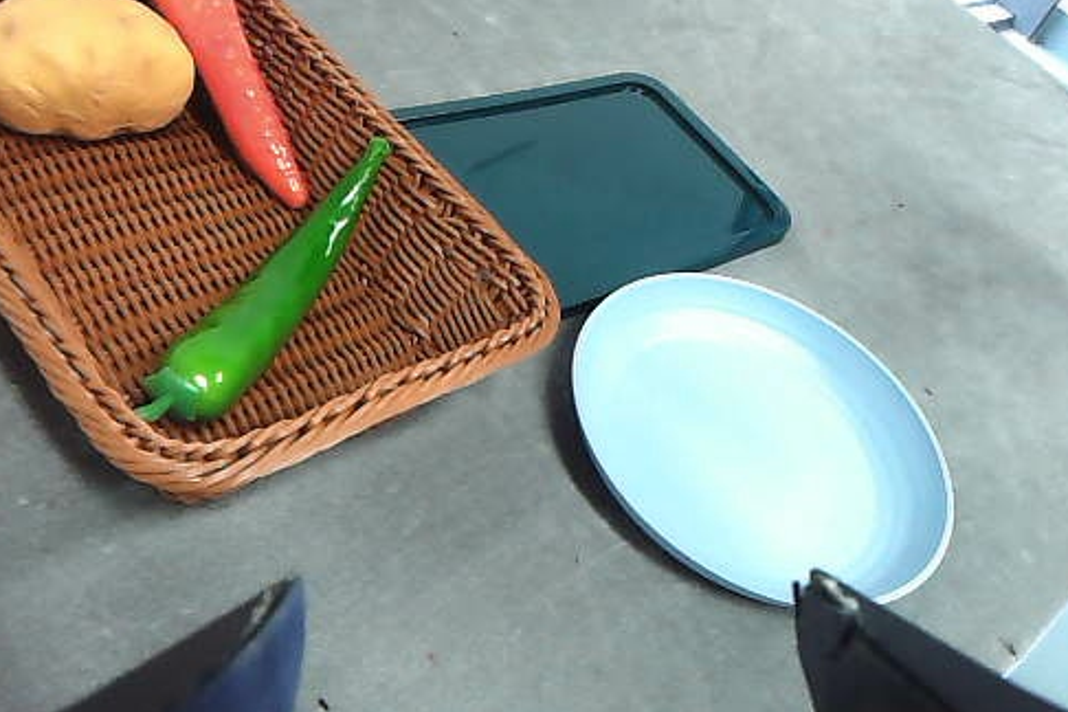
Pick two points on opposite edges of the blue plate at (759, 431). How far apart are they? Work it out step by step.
Physical span ≈ 19.7 cm
Edges: (603, 301), (915, 585)
Span in pixels = √((915 - 603)² + (585 - 301)²) = 422 px
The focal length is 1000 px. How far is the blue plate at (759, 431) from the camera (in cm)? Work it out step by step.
Depth = focal length · physical span / span in pixels = 1000 · 19.7 / 422 = 46.7 cm
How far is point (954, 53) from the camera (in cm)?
90.6
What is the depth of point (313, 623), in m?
0.364
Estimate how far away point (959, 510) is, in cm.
52.4
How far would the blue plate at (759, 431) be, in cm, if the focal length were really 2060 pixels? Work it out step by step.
Depth = focal length · physical span / span in pixels = 2060 · 19.7 / 422 = 96.2 cm
